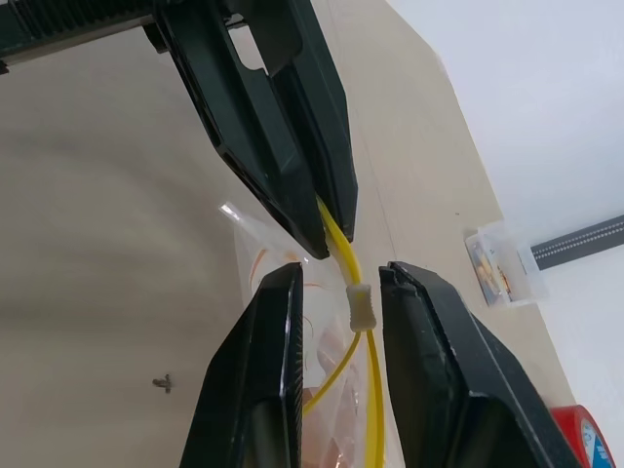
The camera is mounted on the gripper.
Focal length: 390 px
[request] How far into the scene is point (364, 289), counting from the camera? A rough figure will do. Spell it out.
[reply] ninety-three millimetres
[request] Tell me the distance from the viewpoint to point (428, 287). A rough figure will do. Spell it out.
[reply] seventy-five millimetres
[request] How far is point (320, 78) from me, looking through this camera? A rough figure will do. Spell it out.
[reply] ninety-five millimetres
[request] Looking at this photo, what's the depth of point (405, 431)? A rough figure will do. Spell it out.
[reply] seventy-three millimetres
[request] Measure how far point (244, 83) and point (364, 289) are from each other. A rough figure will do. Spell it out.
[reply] fifty-six millimetres
